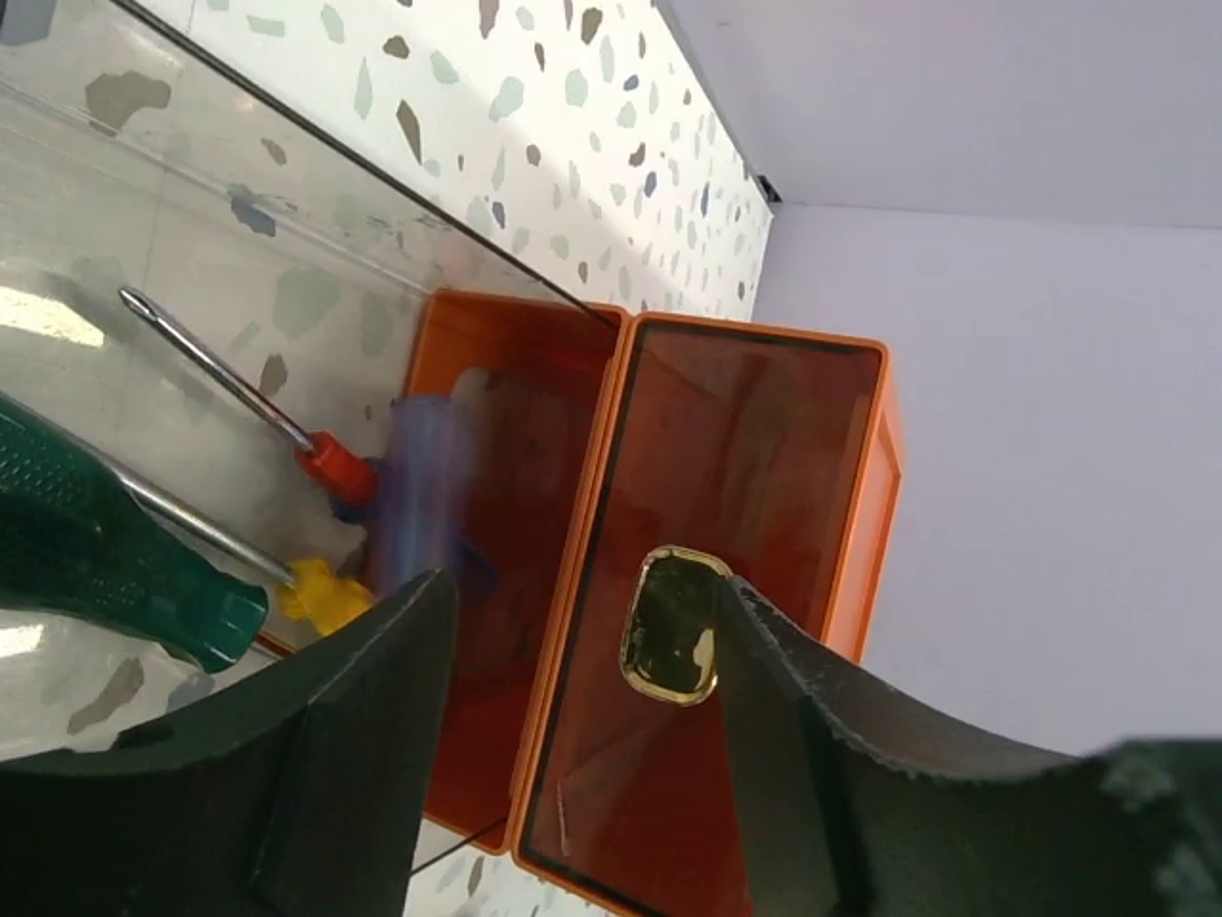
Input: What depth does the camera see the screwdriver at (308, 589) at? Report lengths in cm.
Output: 21.0cm
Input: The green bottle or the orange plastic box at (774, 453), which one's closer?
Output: the green bottle
